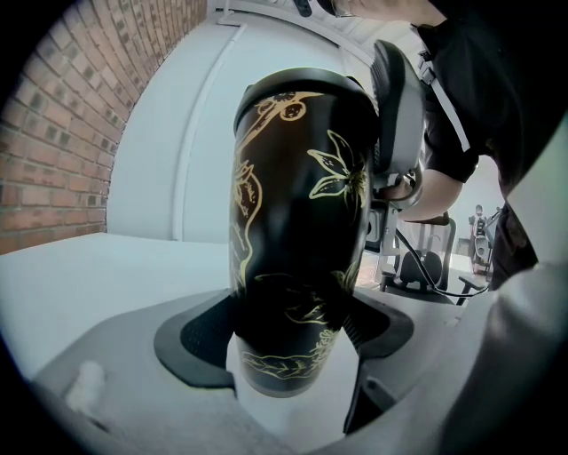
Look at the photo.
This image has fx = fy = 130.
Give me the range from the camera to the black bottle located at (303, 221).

6.3 centimetres

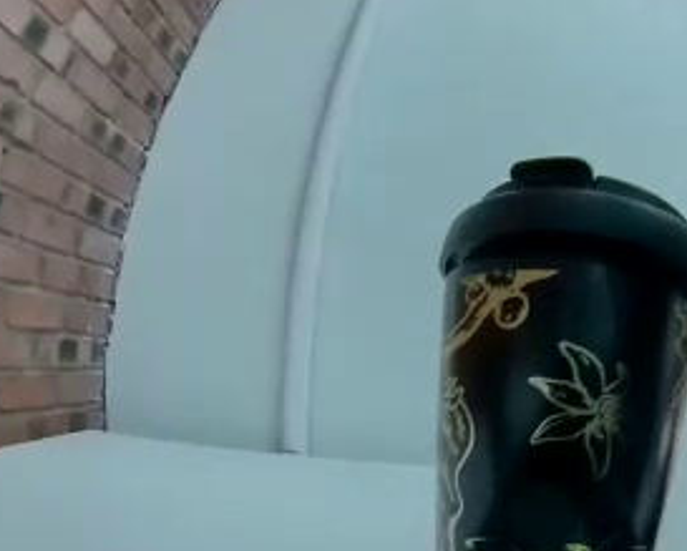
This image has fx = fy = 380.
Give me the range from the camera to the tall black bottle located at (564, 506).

6.8 centimetres

